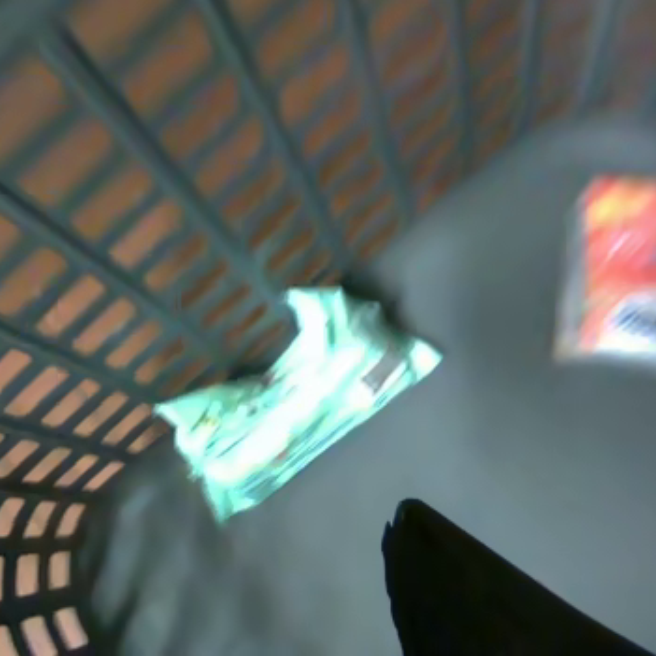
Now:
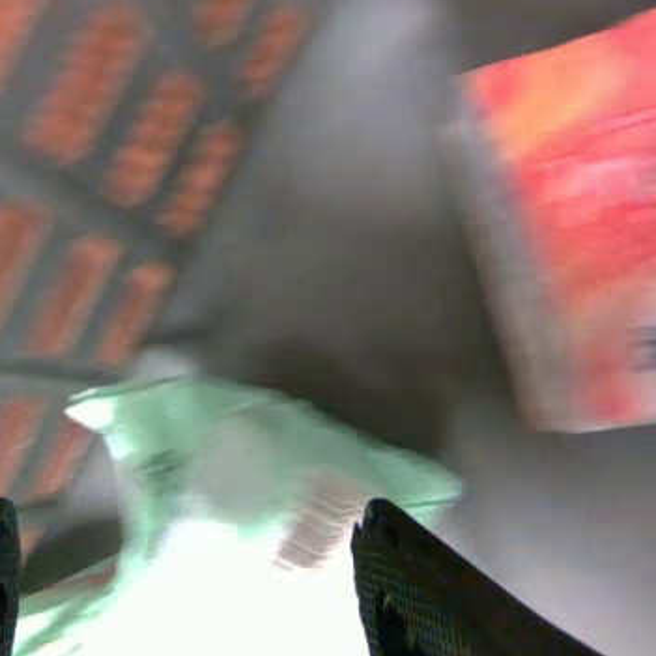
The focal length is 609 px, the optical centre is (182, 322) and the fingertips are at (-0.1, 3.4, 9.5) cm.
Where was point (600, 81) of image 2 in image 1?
[650, 197]
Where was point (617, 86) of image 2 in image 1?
out of view
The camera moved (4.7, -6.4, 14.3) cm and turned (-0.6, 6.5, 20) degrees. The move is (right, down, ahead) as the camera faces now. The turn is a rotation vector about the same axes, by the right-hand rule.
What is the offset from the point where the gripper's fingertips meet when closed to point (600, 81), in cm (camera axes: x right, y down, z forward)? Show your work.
Same point in image 1: (650, 197)
Lens distortion: small
With the camera's turn undone = (650, 197) rotated by (0.6, -6.5, -20) degrees = (486, 68)
Parallax in x = 486 - 600 = -114 px
Pixels from centre = 486 - 182 = 304 px
Depth = (focal length * move right - pixels from centre * move ahead) / parallax = (609 * 4.7 - 304 * 14.3) / (-114) = (2862.3 - 4347.2) / (-114) = -1484.9 / (-114) = 13.0 cm
Right of the camera ~ 9.0 cm
Down from the camera ~ -5.3 cm
Offset = (right, down, depth) - fingertips = (9.0, -5.3, 13.0) - (-0.1, 3.4, 9.5) = (9.1, -8.7, 3.5) cm
Between the fingers? no
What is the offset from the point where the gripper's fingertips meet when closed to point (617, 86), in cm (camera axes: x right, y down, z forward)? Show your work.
Same point in image 1: out of view, so can't triangulate
Depth by eye ~ 13.5 cm
Right of the camera ~ 9.8 cm
Down from the camera ~ -5.3 cm
Offset = (right, down, depth) - fingertips = (9.8, -5.3, 13.5) - (-0.1, 3.4, 9.5) = (9.9, -8.7, 4.0) cm
Between the fingers? no
